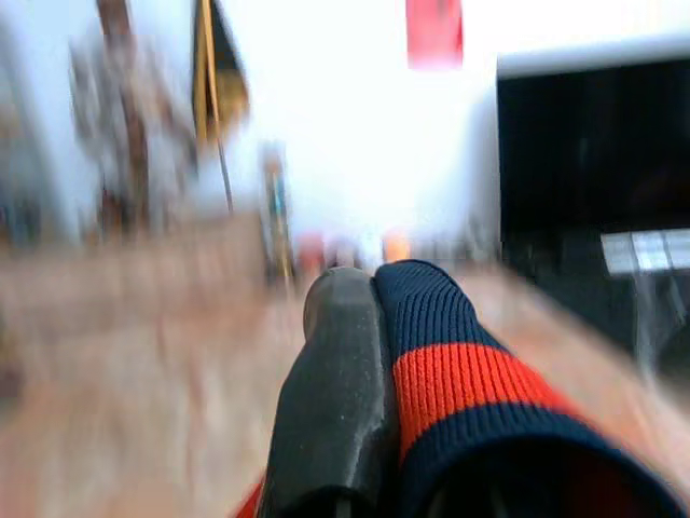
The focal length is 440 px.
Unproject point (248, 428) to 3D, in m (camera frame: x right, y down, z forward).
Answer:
(-0.105, 0.178, 0.460)

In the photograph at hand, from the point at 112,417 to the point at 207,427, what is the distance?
13.6 cm

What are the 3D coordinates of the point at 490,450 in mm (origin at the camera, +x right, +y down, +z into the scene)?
(24, 33, 76)

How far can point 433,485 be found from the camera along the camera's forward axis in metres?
0.08

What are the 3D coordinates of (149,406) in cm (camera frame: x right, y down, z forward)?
(-24.1, 17.9, 53.1)

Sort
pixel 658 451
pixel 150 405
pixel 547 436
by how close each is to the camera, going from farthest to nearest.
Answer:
pixel 150 405, pixel 658 451, pixel 547 436

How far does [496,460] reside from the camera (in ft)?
0.25

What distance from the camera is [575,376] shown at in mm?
476

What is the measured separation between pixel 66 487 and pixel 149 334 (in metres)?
0.40

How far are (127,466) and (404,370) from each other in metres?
0.46

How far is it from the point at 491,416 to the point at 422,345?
0.89 inches

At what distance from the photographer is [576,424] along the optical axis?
7.6cm

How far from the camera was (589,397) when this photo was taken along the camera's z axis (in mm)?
438

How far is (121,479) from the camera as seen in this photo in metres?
0.41

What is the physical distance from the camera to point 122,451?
17.75 inches

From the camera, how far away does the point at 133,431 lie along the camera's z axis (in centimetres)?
48.4

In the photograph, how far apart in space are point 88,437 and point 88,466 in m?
0.06

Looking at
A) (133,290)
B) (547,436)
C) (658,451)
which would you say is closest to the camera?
(547,436)

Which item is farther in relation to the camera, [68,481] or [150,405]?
[150,405]

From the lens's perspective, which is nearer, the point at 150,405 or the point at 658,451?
the point at 658,451

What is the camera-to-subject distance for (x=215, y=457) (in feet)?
1.39

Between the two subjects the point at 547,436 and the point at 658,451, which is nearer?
the point at 547,436

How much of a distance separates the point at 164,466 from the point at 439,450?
1.396 feet
